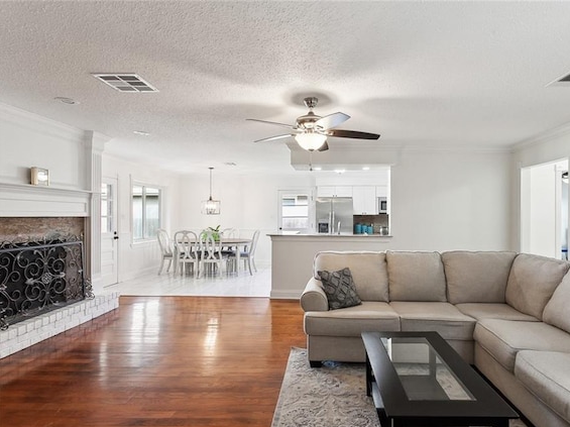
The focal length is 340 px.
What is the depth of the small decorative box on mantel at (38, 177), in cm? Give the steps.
Opposite edges: (29, 176), (49, 176)
Real size ≈ 22.8 cm
Apparent size = 49 - 29 = 20 px
Distance from the camera = focal length · real size / apparent size = 340 · 22.8 / 20 = 387.6 cm
